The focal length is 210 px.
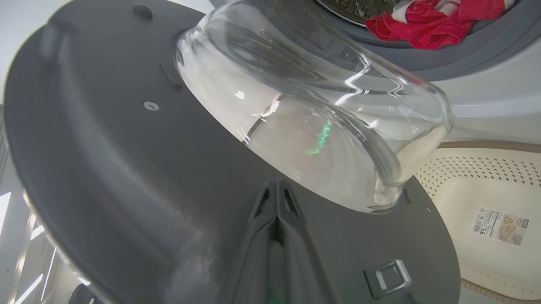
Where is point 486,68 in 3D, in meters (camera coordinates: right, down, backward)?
(0.253, -0.118, -0.224)

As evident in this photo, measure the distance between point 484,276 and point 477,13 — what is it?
444mm

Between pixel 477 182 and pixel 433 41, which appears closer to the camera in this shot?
pixel 433 41

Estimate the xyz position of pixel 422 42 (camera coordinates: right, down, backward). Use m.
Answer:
(0.226, -0.187, -0.292)

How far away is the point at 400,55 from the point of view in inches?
12.60

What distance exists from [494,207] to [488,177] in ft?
0.216

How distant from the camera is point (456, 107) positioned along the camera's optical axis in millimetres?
311

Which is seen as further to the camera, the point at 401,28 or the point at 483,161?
the point at 483,161

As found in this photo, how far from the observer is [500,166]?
1.184ft

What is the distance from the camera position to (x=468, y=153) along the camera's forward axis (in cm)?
37.2

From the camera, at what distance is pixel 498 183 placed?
402mm

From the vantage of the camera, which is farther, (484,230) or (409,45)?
(484,230)

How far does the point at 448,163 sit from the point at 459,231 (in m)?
0.161

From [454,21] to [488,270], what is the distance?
0.451 m

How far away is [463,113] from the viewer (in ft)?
1.002

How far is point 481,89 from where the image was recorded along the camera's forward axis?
0.258 meters

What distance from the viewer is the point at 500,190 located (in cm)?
40.3
